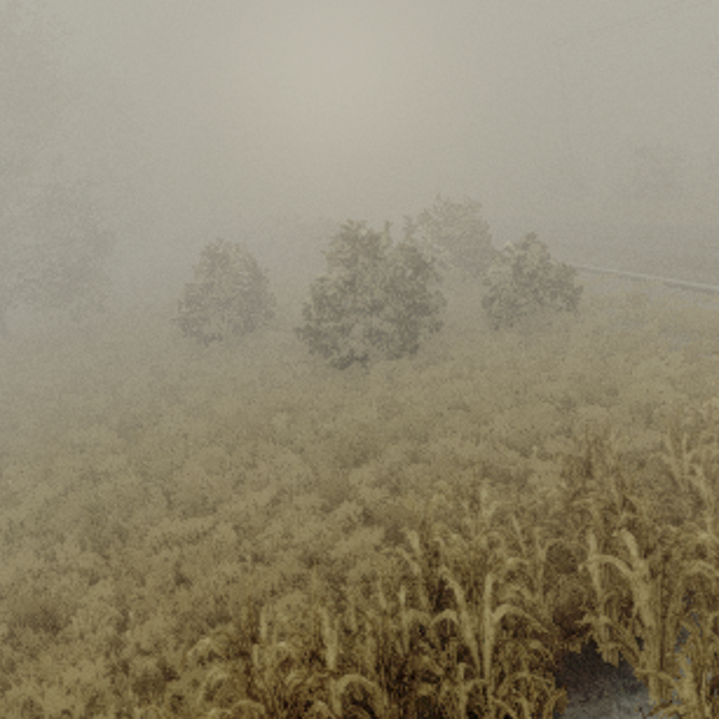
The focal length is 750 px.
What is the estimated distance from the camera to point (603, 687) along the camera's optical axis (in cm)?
769

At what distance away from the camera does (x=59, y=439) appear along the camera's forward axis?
55.8 ft

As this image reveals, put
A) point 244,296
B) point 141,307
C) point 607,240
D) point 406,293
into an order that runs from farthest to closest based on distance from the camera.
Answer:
point 141,307 > point 607,240 > point 244,296 > point 406,293

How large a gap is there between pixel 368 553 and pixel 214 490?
3.76m

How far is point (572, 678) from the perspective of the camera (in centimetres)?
783

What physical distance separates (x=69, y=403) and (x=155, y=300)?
73.8ft

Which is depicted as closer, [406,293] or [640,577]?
[640,577]

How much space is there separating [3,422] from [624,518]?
18212 mm

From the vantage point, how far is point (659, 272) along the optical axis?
971 inches

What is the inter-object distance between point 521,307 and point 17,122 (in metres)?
27.7

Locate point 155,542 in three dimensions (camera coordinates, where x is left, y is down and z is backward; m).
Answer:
(3.09, 2.69, -11.15)

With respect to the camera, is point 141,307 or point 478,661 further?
point 141,307

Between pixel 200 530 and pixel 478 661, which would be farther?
pixel 200 530

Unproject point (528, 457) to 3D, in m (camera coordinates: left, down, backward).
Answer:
(-2.71, 1.57, -13.14)

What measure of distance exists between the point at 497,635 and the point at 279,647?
7.24 feet

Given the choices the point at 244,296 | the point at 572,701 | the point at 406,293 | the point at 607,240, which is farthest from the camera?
the point at 607,240

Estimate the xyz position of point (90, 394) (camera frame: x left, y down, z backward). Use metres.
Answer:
(8.32, 1.04, -22.28)

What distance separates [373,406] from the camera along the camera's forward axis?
16211mm

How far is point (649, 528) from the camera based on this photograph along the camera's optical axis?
752cm
